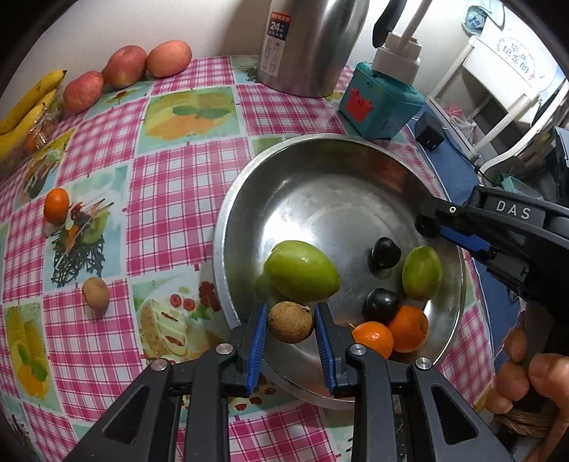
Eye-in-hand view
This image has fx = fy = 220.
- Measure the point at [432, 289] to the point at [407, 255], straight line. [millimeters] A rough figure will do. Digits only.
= 52
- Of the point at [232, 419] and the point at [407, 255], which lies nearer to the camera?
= point at [232, 419]
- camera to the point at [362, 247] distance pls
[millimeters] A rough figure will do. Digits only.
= 193
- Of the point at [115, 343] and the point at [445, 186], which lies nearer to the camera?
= point at [115, 343]
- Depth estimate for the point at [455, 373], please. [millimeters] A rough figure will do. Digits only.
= 163
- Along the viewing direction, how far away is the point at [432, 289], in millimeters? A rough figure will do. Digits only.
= 158
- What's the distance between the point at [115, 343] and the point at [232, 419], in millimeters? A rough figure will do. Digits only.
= 110
